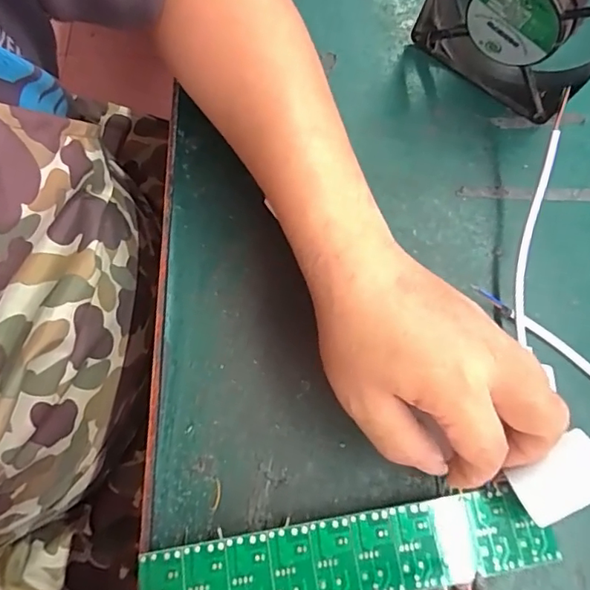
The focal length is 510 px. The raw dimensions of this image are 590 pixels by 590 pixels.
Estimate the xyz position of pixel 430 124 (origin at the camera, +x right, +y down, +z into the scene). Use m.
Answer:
(0.100, -0.128, 0.364)

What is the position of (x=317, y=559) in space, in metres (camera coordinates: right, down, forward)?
(0.010, 0.123, 0.274)

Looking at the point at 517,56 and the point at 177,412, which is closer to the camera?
the point at 177,412

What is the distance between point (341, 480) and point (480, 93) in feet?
0.936

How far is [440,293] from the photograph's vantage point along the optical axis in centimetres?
25.9

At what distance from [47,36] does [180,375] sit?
20.5 centimetres

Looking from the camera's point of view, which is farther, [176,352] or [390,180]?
[390,180]

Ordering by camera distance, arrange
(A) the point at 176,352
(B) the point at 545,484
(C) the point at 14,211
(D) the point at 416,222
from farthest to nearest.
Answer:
(D) the point at 416,222
(A) the point at 176,352
(B) the point at 545,484
(C) the point at 14,211

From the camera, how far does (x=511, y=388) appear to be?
245 mm

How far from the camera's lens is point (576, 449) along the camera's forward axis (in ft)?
0.891

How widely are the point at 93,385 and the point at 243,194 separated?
0.155m

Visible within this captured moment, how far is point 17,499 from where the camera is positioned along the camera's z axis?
0.328m

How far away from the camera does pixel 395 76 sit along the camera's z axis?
1.213ft

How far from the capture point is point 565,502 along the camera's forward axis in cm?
27.1

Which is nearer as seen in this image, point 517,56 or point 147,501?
point 147,501

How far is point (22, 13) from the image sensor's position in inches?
8.82

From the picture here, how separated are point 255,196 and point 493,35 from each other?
195 mm

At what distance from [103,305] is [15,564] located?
20.8 cm

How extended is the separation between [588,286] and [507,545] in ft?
0.533

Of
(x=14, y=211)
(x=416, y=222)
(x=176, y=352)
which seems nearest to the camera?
(x=14, y=211)

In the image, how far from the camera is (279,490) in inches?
11.67

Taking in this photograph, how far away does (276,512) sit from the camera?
0.294 meters

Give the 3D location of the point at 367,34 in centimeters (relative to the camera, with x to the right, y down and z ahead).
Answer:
(5.7, -20.8, 37.6)
